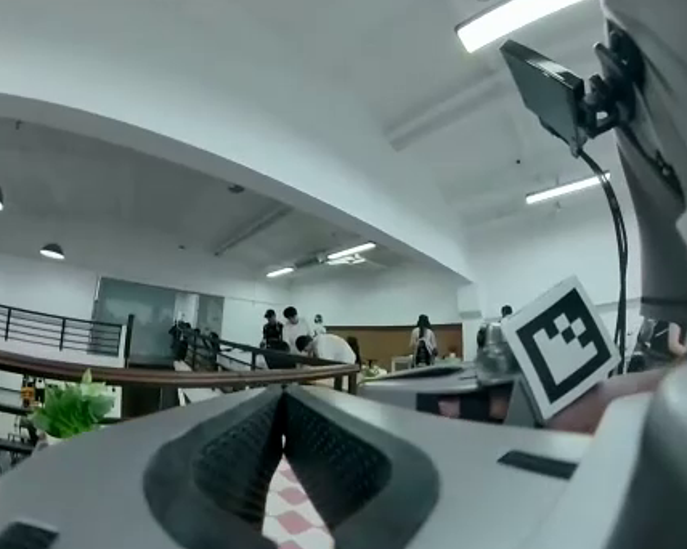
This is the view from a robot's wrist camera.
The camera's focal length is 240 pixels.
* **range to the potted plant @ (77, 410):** 0.33 m.
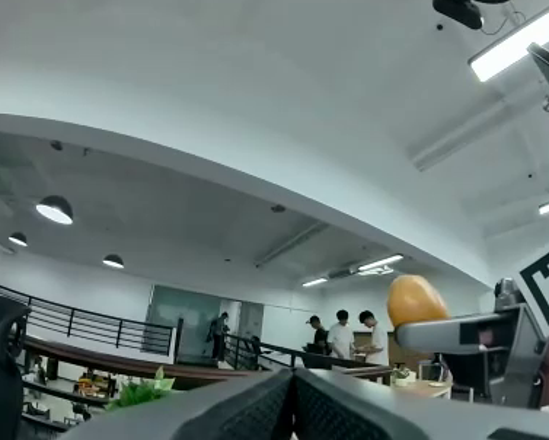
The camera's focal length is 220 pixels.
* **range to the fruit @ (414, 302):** 0.19 m.
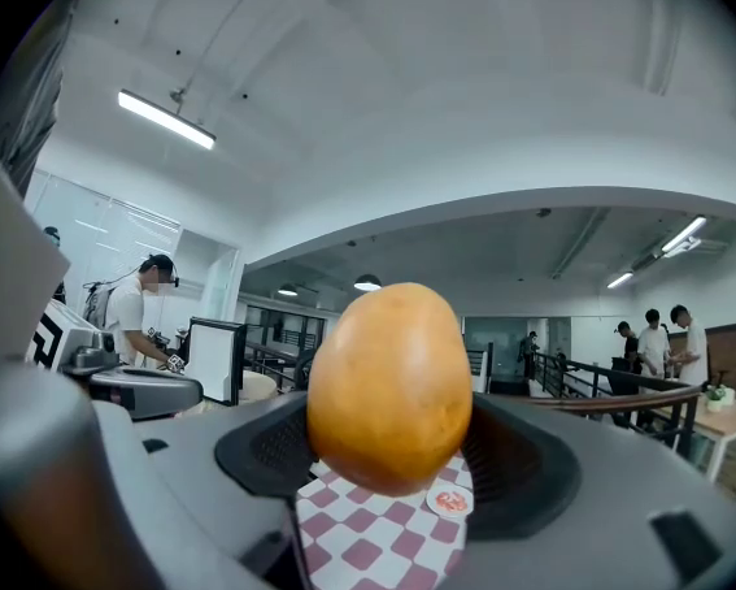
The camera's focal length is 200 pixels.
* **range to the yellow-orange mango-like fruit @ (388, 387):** 0.05 m.
